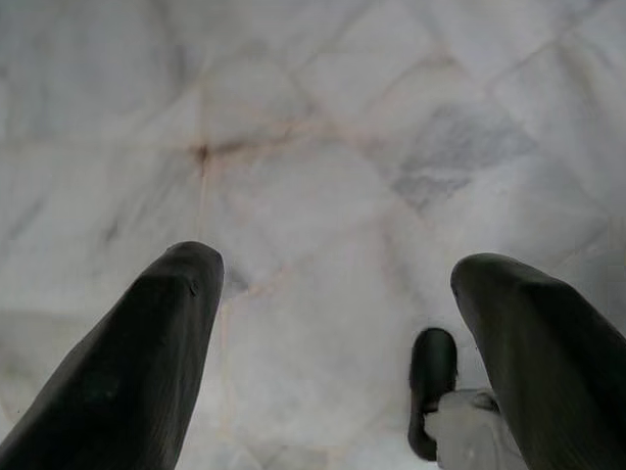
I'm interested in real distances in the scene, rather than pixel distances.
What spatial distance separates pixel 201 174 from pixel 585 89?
693 mm

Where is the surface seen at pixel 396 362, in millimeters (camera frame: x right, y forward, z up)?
(131, 643, -199)

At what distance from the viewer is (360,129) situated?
28.50 inches

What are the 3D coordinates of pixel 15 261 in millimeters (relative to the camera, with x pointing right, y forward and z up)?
(-514, 716, -45)

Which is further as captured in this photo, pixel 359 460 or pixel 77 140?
pixel 77 140

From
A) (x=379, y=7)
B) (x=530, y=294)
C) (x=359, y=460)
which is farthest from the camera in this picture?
(x=379, y=7)

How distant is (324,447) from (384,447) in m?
0.09

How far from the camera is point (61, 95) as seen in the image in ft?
2.73

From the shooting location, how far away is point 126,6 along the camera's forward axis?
85.6 centimetres

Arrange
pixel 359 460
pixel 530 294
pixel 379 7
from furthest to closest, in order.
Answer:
pixel 379 7 > pixel 359 460 > pixel 530 294

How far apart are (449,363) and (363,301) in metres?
0.16

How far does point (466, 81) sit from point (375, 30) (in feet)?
0.63

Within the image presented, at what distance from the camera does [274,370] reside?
0.65m

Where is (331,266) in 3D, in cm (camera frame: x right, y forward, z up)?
(3.0, 67.7, -5.1)

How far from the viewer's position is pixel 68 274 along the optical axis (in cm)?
69.7

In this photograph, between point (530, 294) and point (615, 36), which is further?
point (615, 36)

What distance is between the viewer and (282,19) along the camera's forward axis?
80.4 centimetres

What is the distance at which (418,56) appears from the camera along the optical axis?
0.74 meters

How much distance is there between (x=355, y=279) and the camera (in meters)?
0.67

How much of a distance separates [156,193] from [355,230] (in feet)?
1.15

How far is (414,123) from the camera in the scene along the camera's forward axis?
2.358 ft

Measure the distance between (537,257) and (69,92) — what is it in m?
0.93

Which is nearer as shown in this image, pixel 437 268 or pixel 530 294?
pixel 530 294
